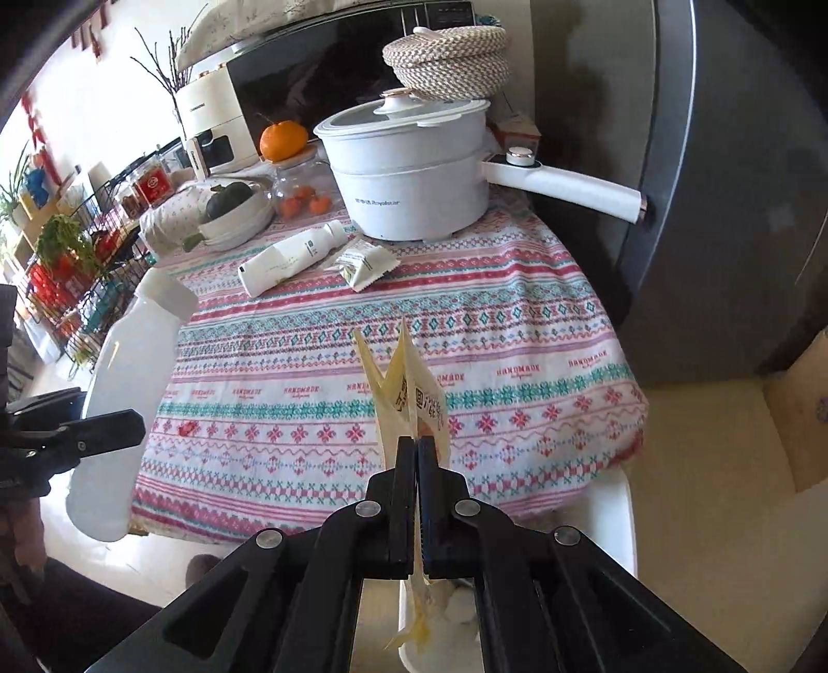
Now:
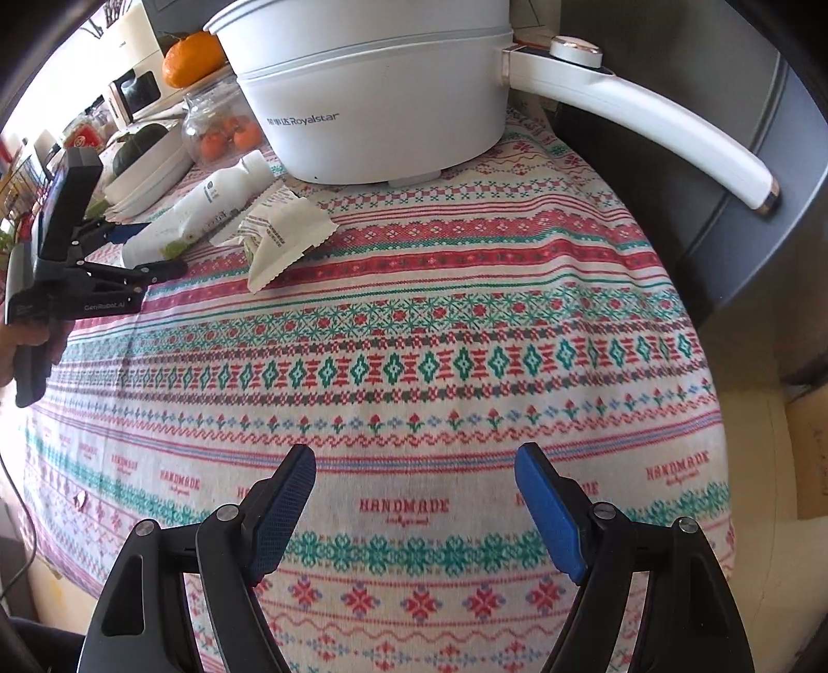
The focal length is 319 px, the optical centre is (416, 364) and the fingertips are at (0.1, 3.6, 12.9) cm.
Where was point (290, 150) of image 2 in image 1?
[367, 220]
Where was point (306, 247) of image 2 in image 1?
[384, 271]
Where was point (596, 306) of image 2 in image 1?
[535, 293]
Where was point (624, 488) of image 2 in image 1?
[555, 369]
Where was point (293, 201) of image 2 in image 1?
[373, 248]
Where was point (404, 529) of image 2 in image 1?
[443, 388]
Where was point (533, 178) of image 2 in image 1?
[504, 233]
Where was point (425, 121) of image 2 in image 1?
[442, 206]
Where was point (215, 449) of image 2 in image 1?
[332, 369]
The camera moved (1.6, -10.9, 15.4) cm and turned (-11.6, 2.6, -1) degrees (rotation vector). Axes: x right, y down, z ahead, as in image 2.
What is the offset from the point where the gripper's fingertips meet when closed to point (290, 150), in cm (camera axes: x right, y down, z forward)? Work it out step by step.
Same point in image 1: (367, 220)
Lens distortion: too large to triangulate
Depth: about 18.3 cm
Right of the camera: about -9.3 cm
Down from the camera: about -15.8 cm
Offset = (right, down, depth) - fingertips = (-9.3, -15.8, 18.3) - (0.1, 3.6, 12.9) = (-9.4, -19.4, 5.4) cm
Would closing now pinch that exact spot? no
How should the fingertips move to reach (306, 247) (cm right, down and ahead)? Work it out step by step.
Same point in image 1: (384, 271)
Lens distortion: too large to triangulate
Depth: about 17.5 cm
Right of the camera: about -6.6 cm
Down from the camera: about -7.0 cm
Offset = (right, down, depth) - fingertips = (-6.6, -7.0, 17.5) - (0.1, 3.6, 12.9) = (-6.7, -10.6, 4.6) cm
Would closing now pinch that exact spot? no
